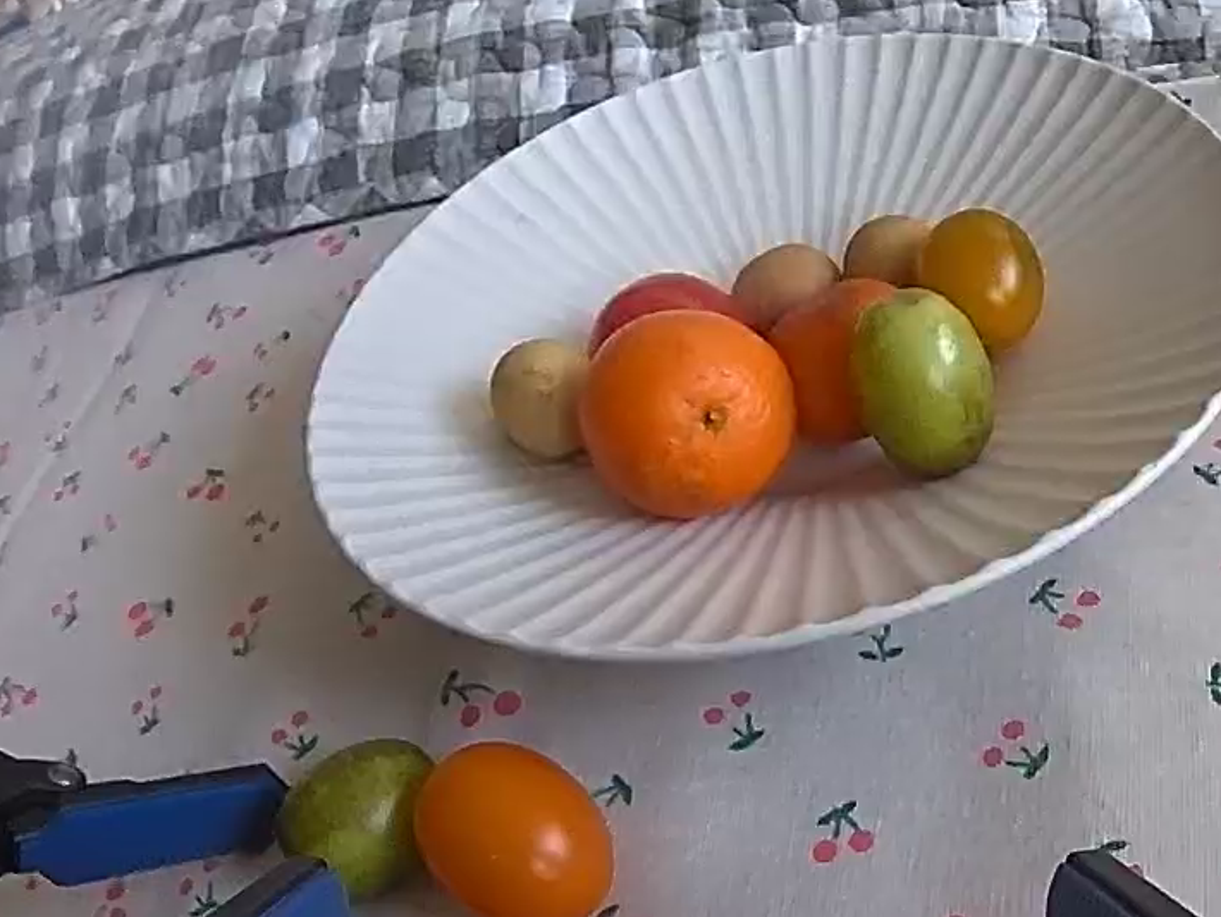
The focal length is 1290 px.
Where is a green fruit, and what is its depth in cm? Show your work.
Location: (922, 374)
Endpoints: (899, 293), (949, 474)
Size in pixels = sqrt((949 - 899)**2 + (474 - 293)**2) = 188 px
Actual size ~ 3.6 cm
Distance = focal length * actual size / size in pixels = 1290 * 3.6 / 188 = 24.7 cm
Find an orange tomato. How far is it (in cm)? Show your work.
Location: (511, 831)
Endpoints: (440, 764), (591, 915)
Size in pixels = sqrt((591 - 440)**2 + (915 - 764)**2) = 214 px
Actual size ~ 3.7 cm
Distance = focal length * actual size / size in pixels = 1290 * 3.7 / 214 = 22.3 cm
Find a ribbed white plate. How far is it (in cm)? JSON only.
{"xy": [721, 164], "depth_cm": 33.8}
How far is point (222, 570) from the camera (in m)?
0.324
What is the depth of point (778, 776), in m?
0.235
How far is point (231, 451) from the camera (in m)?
0.359
